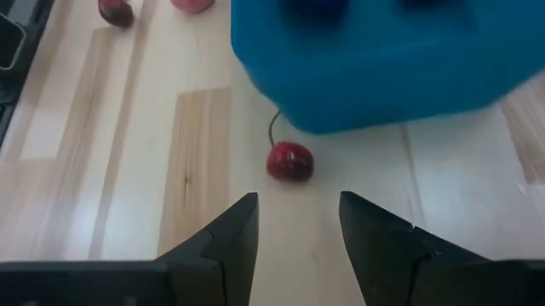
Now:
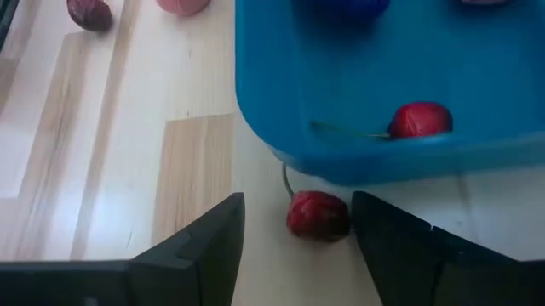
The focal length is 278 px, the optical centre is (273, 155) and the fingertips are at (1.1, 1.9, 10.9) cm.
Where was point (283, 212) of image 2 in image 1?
[267, 159]
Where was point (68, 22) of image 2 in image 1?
[97, 19]
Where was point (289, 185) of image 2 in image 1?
[272, 137]
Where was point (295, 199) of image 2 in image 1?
[275, 149]
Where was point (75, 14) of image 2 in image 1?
[104, 12]
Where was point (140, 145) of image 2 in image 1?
[157, 113]
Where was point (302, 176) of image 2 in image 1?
[282, 132]
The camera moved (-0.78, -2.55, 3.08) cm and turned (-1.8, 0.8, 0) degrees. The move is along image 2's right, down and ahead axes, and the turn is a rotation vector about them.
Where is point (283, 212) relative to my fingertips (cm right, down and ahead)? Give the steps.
Match in image 1: (267, 159)
Lens distortion: small
With the camera's turn undone = (267, 159) rotated by (1.8, -0.8, 0) degrees = (263, 150)
Parallax in y = 150 - 212 = -62 px
Pixels from centre = 150 - 155 = -5 px
Depth = (focal length × move down - pixels from centre × move ahead) / parallax = (278 × (-2.55) - (-5) × 3.08) / (-62) = (-708.9 - (-15.4)) / (-62) = -693.5 / (-62) = 11.2 cm
Right of the camera = (x - centre x) × depth / focal length = (283 - 273) × 11.2 / 278 = 0.4 cm
Down from the camera = (y - centre y) × depth / focal length = (212 - 155) × 11.2 / 278 = 2.3 cm
From the fingertips = (right, down, depth) - fingertips = (0.4, 2.3, 11.2) - (1.1, 1.9, 10.9) = (-0.7, 0.4, 0.3) cm
Is that point where the fingertips would close? yes
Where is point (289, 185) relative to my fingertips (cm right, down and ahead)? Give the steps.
Match in image 1: (272, 137)
Lens distortion: small
With the camera's turn undone = (272, 137) rotated by (1.8, -0.8, 0) degrees = (268, 128)
Parallax in y = 128 - 185 = -57 px
Pixels from centre = 128 - 155 = -27 px
Depth = (focal length × move down - pixels from centre × move ahead) / parallax = (278 × (-2.55) - (-27) × 3.08) / (-57) = (-708.9 - (-83.16)) / (-57) = -625.74 / (-57) = 11.0 cm
Right of the camera = (x - centre x) × depth / focal length = (289 - 273) × 11.0 / 278 = 0.6 cm
Down from the camera = (y - centre y) × depth / focal length = (185 - 155) × 11.0 / 278 = 1.2 cm
From the fingertips = (right, down, depth) - fingertips = (0.6, 1.2, 11.0) - (1.1, 1.9, 10.9) = (-0.5, -0.7, 0.1) cm
Is that point where the fingertips would close? yes
